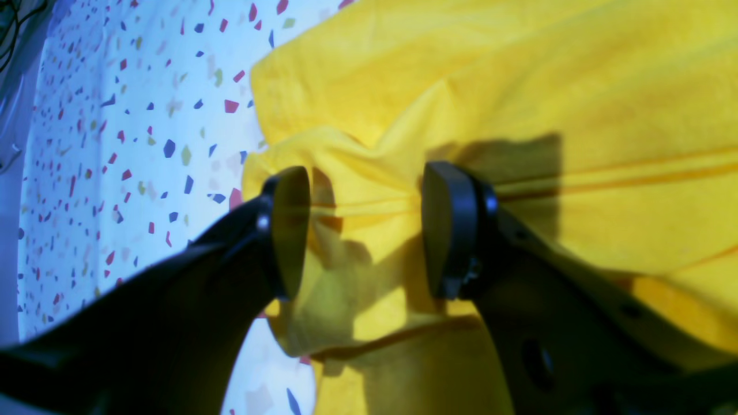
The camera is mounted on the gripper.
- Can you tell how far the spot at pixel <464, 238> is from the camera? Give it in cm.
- ~7.8 cm
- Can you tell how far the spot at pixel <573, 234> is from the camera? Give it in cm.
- ~9.7 cm
